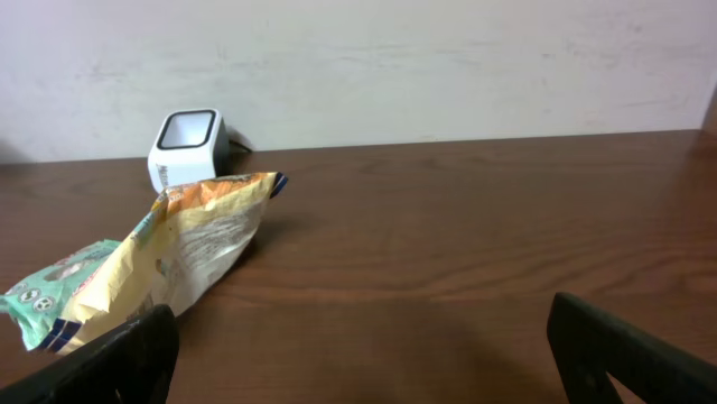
The distance from the camera to pixel (433,186) is 19.1 inches.
In camera coordinates, pixel (59,49) has a depth of 20.9 inches.
The estimated depth of pixel (642,337) from the camera is 2.7 inches.
Measured from the camera, pixel (211,93) sits behind pixel (559,322) by 18.6 inches.
